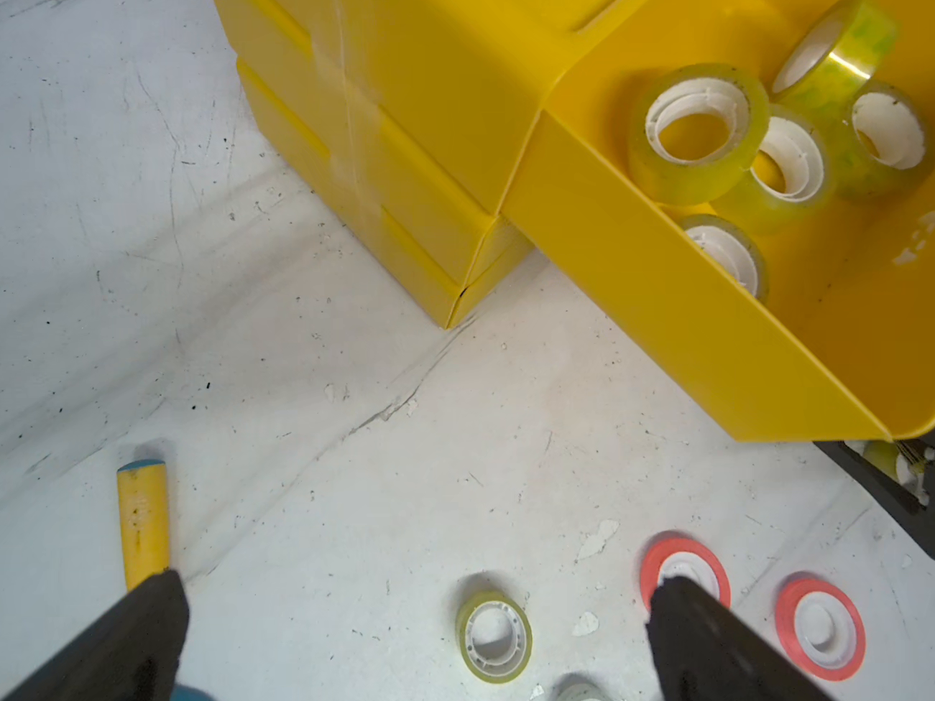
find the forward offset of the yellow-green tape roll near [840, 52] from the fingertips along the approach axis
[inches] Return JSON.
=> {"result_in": 6.0}
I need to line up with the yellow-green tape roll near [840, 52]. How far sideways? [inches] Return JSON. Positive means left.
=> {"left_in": -6.4}
